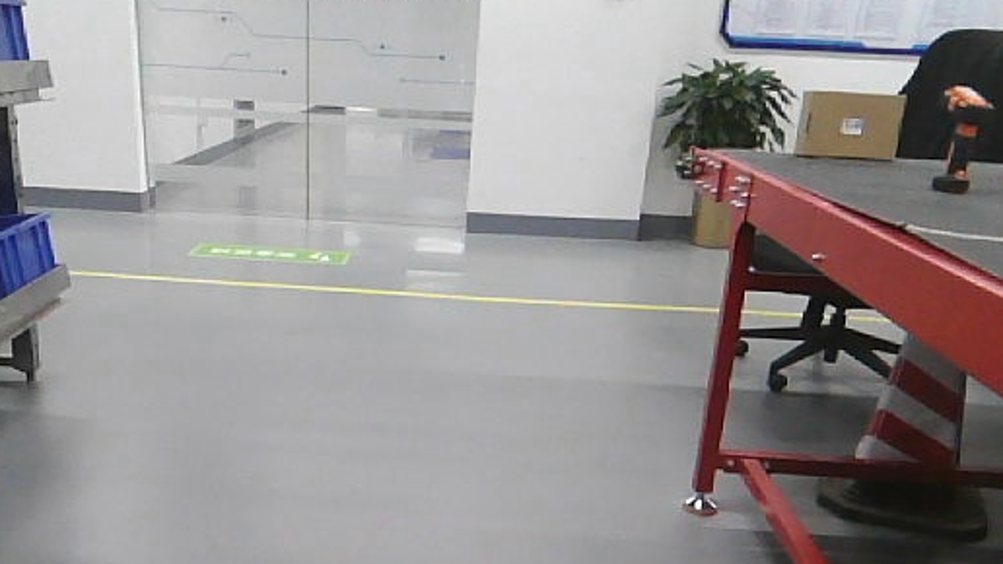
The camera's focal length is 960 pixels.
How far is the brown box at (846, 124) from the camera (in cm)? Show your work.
Actual span ≈ 23.9 cm
Edges: (799, 121), (898, 128)
Span in the image = √((898 - 799)² + (128 - 121)²) = 99 px
Distance = focal length × actual span / span in the image = 960 × 23.9 / 99 = 231.8 cm
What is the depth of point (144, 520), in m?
2.100
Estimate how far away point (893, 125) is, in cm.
233.8
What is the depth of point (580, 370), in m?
3.166
